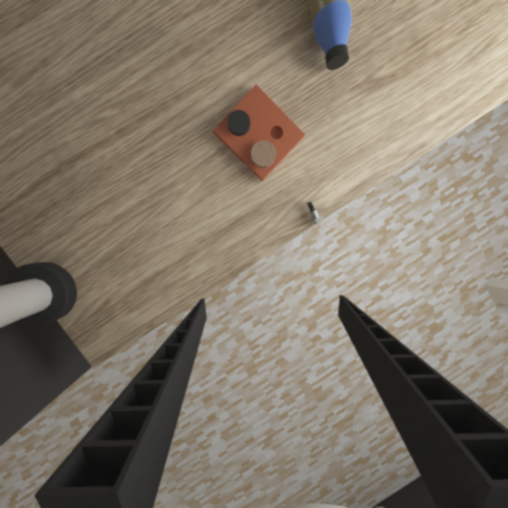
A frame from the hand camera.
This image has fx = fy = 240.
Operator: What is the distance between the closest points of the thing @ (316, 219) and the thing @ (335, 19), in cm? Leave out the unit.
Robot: 18
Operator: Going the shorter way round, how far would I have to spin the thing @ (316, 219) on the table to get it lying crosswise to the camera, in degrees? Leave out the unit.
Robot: 64
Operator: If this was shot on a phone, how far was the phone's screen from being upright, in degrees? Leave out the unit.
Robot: 85
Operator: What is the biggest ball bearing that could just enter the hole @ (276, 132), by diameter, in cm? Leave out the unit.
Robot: 2
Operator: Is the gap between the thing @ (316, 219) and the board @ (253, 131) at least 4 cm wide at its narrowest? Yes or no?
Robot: Yes
